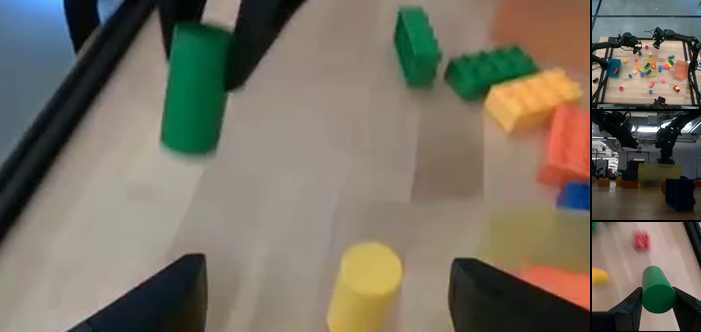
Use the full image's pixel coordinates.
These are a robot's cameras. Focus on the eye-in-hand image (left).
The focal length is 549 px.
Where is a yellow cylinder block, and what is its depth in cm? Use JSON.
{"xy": [362, 292], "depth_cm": 25.7}
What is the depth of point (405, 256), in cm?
34.0
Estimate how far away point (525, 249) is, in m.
0.294
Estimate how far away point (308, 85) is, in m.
0.436
